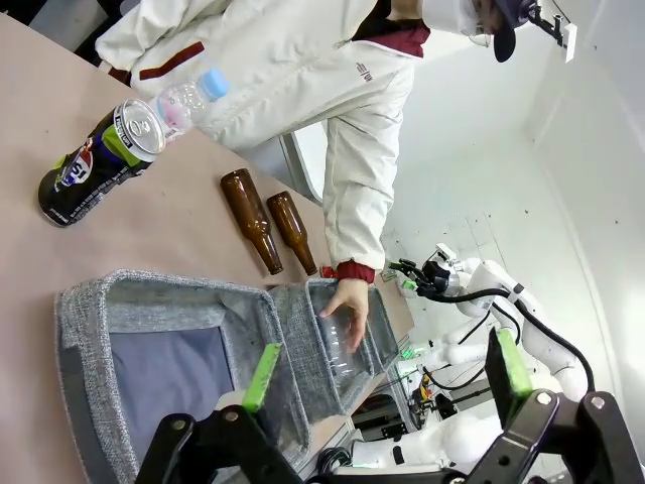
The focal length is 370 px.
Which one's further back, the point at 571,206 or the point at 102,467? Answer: the point at 571,206
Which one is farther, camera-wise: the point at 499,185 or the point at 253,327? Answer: the point at 499,185
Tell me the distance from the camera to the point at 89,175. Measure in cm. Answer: 25.5 cm
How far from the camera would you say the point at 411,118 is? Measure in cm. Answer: 266.8 cm
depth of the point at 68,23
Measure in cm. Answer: 113.0 cm
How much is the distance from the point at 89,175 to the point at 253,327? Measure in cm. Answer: 29.3 cm
